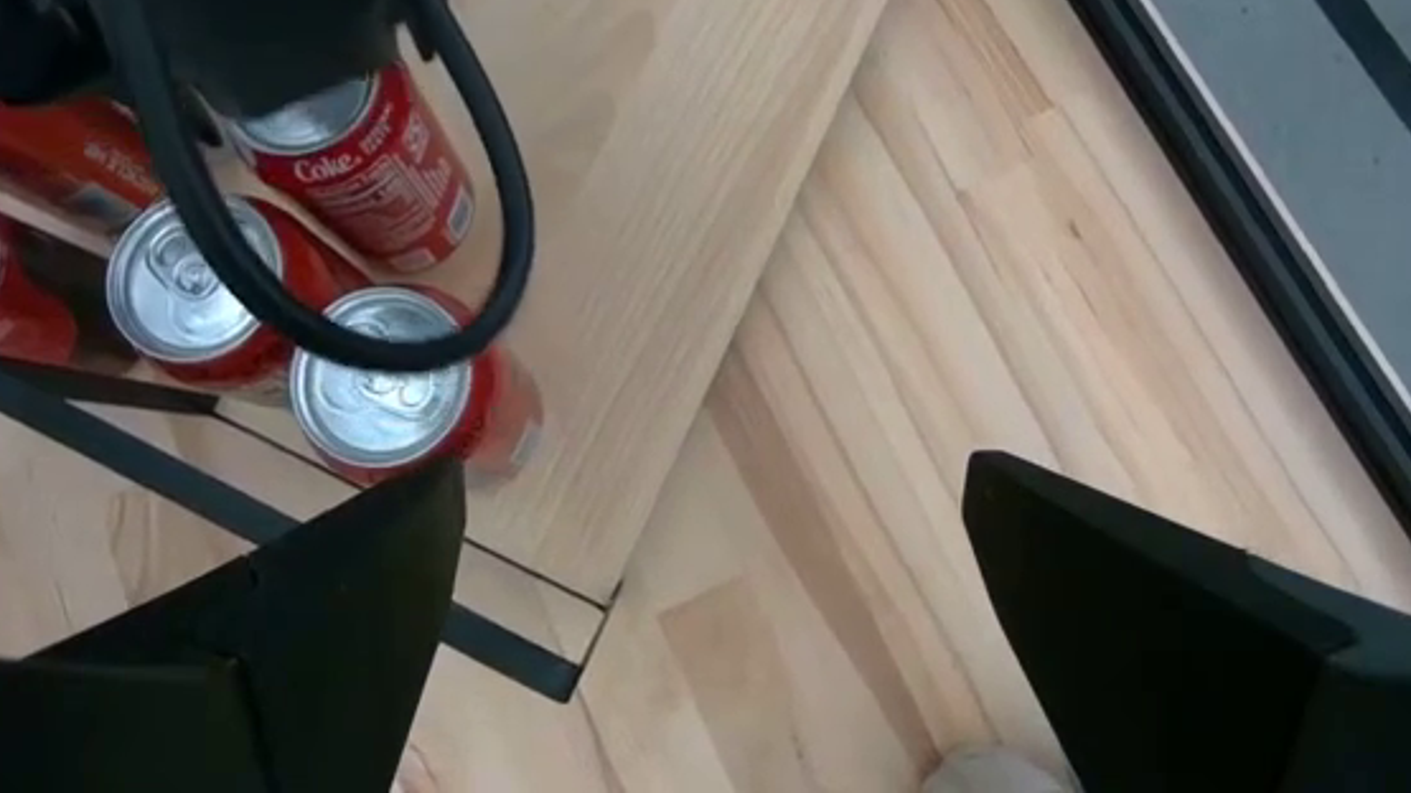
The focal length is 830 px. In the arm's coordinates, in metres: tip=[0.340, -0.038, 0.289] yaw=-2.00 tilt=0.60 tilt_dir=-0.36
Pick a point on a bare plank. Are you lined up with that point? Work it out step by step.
Bare plank: pixel (692, 237)
Going straight down, the gripper lands at: (699, 528)
Error right in the picture ≈ -0.003 m
Error up in the picture ≈ 0.131 m
Picture right, in the arm's axes = (cos(yaw), sin(yaw)) = (cos(-2.00), sin(-2.00)) = (-0.416, -0.909)
Picture up, in the arm's axes = (-sin(yaw), cos(yaw)) = (0.909, -0.416)
Move = error right × picture right + error up × picture up = -0.003 × (-0.416, -0.909) + 0.131 × (0.909, -0.416) = (0.120, -0.052) m
New position = tip + move = (0.340, -0.038) + (0.120, -0.052) = (0.460, -0.090) m
Distance to move = √(0.120² + (-0.052)²) = 0.131 m
Lined up (within 0.02 m)? 0.131 ≥ 0.02, so no
